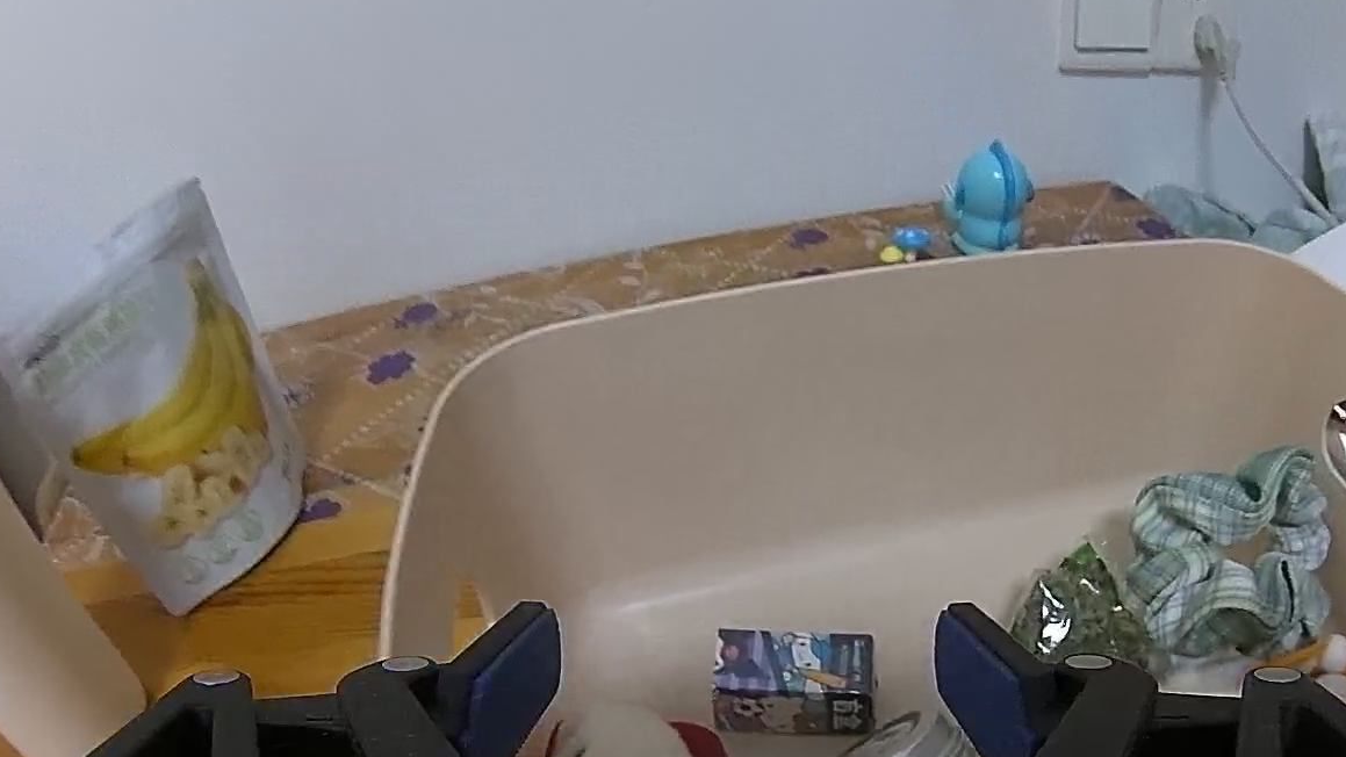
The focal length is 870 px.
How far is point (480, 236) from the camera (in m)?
0.519
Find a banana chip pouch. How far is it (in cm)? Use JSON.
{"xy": [149, 388], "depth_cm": 28.9}
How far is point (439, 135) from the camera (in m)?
0.475
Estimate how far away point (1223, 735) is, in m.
0.087
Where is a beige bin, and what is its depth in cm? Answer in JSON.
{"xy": [858, 451], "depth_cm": 29.8}
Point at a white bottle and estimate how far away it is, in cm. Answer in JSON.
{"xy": [58, 697], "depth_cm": 22.6}
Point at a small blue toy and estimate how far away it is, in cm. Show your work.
Position in the image: (994, 188)
Edges: (950, 187), (1022, 208)
Apparent span = √((1022 − 950)² + (208 − 187)²) = 75 px
Real span ≈ 4.5 cm
Depth = focal length × real span / apparent span = 870 × 4.5 / 75 = 52.2 cm
